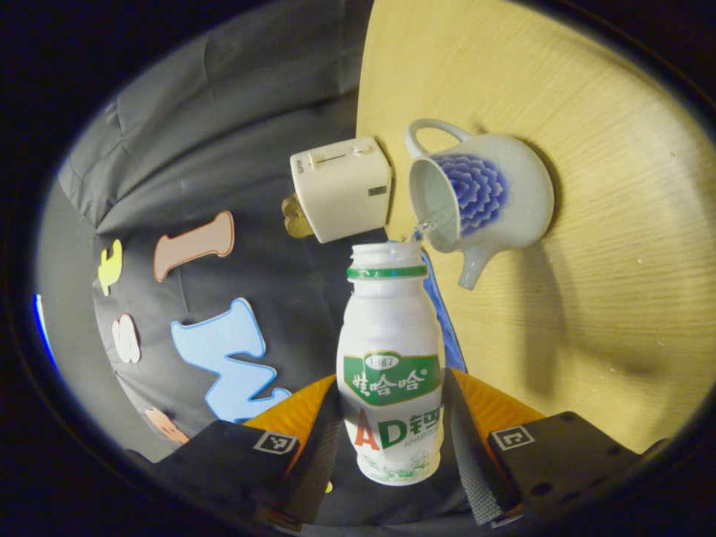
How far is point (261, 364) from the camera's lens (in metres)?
0.509

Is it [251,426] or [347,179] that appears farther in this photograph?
[347,179]

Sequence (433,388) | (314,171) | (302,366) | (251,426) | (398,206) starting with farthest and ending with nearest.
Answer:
1. (302,366)
2. (398,206)
3. (314,171)
4. (433,388)
5. (251,426)

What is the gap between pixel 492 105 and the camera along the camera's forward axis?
0.112 m

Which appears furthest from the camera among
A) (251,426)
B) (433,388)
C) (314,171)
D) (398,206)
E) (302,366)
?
(302,366)

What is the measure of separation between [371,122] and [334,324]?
49.8cm

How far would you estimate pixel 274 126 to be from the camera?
52.9 centimetres

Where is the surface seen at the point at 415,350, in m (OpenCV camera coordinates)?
(0.025, 0.041, 0.098)

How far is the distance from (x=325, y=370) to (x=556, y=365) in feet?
1.586

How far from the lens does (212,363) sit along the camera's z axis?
50.8cm

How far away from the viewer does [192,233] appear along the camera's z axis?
0.576 m

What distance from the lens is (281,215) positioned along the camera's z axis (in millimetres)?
574

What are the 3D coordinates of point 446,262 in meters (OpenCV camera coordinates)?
(0.118, -0.010, 0.302)

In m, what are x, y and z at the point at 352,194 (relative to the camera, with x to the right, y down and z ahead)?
(-0.011, -0.135, 0.365)

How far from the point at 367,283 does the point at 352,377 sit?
5.2 cm

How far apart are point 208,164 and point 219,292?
0.467m

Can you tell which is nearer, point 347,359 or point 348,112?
point 347,359

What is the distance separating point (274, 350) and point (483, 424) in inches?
21.00

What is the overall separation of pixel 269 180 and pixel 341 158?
0.342 m

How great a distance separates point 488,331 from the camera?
23.5 centimetres

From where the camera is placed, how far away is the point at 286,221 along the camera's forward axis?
444 mm

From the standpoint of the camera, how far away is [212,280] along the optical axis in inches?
21.63

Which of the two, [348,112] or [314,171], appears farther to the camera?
[348,112]
